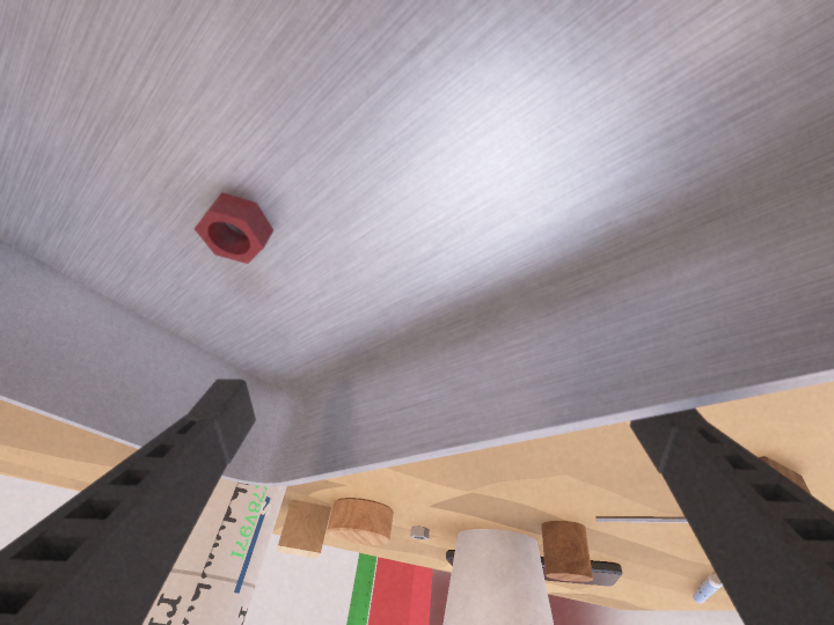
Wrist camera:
How far should the hand move laterally to line up with the driver bit? Give it in cm. 12.2 cm to the right
Robot, is the cylinder @ <567, 551> under 9 cm from your finger tips? (yes/no) No
Straight-line distance, gripper fingertips to the cylinder @ <360, 521>? Give it in cm. 20.4 cm
Relative to the gripper's current aim, how far over and up or down is the nut @ <419, 532>? Give it in cm. 0.9 cm to the left, then 22.8 cm down
